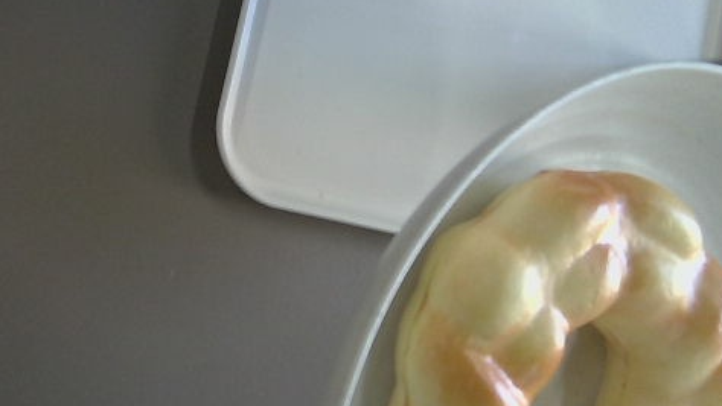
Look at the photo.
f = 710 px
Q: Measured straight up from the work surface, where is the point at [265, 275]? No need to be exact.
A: Roughly 0 centimeters.
